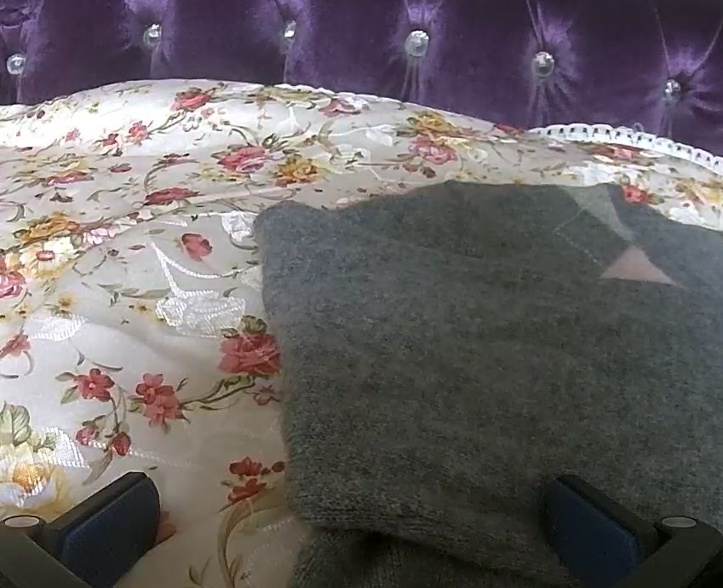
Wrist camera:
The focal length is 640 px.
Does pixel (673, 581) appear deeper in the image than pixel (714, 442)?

no

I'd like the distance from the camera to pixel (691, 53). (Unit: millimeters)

387mm

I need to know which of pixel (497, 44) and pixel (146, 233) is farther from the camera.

pixel (497, 44)

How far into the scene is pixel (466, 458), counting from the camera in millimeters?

132mm

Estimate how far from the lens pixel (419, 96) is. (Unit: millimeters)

435mm

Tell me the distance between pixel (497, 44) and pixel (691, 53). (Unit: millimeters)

142mm

